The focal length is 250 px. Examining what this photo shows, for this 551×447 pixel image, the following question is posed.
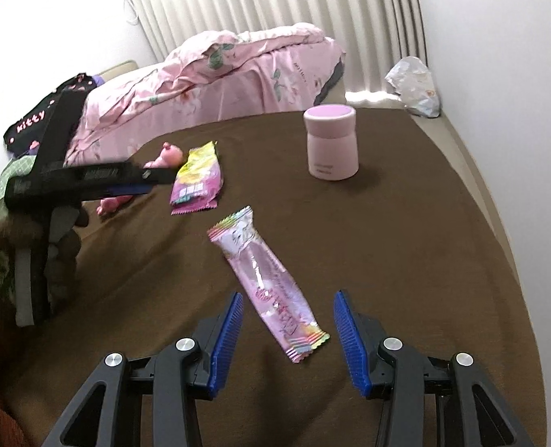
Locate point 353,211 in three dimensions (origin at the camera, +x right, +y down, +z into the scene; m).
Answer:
(0.063, -0.010, 0.197)

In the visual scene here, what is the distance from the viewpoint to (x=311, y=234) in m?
0.187

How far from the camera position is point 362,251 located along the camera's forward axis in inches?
6.46

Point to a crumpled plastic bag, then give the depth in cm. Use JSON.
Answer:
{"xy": [413, 80], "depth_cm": 128.4}

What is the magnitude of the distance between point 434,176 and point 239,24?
8.114 ft

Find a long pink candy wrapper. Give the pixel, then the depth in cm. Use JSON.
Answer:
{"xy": [268, 282], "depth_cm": 14.2}

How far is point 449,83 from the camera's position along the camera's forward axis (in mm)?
1044

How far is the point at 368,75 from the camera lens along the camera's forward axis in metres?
1.779

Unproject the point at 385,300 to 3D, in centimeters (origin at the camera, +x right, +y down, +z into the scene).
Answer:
(6.4, 4.5, 13.2)

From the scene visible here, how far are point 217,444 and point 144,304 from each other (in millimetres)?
116

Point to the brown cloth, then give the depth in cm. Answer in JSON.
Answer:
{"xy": [409, 266], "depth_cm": 14.5}

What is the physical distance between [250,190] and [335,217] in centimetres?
9.7

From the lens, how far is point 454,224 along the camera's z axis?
6.37 inches

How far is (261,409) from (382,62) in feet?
7.557

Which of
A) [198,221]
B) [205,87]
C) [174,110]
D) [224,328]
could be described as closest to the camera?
[224,328]

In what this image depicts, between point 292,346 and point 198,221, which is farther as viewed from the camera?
point 198,221

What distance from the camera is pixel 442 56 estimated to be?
3.465ft

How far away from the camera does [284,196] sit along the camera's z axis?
232mm

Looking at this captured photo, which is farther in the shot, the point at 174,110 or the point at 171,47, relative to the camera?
the point at 171,47

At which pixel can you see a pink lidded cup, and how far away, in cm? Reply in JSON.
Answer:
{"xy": [331, 143], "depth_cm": 21.8}

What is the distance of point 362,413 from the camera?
0.289 feet

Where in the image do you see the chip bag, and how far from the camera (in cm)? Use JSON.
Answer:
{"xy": [197, 179], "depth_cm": 26.3}
